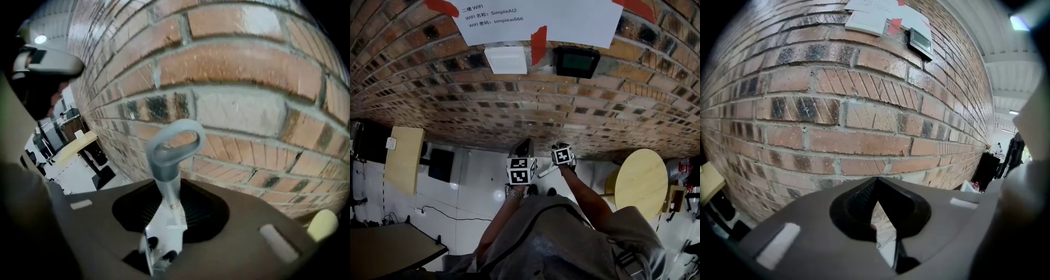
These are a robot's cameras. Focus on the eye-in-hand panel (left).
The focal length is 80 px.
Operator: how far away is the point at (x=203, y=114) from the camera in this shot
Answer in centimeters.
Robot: 11.0
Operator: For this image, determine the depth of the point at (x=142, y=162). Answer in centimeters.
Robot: 33.3
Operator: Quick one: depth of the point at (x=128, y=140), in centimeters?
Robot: 29.4
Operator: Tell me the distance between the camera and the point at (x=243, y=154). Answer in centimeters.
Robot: 10.6
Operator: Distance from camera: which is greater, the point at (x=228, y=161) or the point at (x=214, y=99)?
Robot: point at (x=228, y=161)
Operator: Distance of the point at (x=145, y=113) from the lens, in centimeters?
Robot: 16.8
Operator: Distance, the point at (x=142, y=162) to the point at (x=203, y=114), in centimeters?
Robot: 31.4
